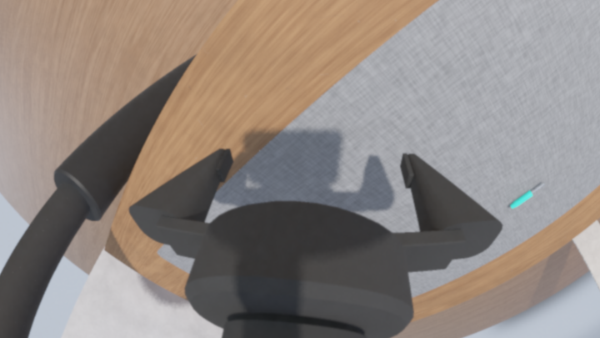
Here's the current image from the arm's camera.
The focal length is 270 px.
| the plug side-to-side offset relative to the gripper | 0.21 m right |
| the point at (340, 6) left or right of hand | right |
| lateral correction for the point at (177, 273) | left |
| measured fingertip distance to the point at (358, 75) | 0.06 m |
